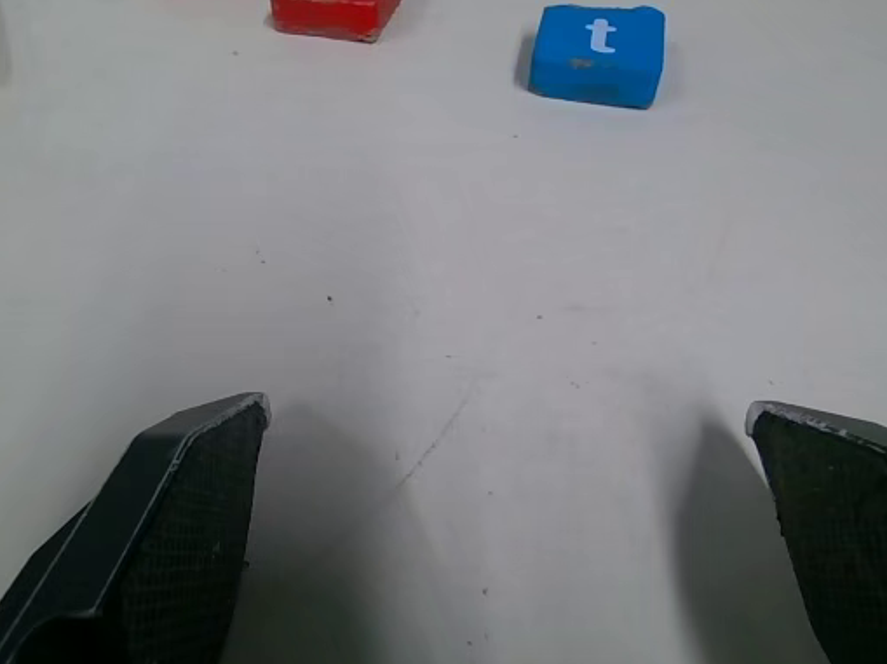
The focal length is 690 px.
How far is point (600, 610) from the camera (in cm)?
9.0
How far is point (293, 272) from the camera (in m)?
0.128
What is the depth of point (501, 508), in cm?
10.0
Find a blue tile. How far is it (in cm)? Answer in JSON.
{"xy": [598, 54], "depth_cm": 16.4}
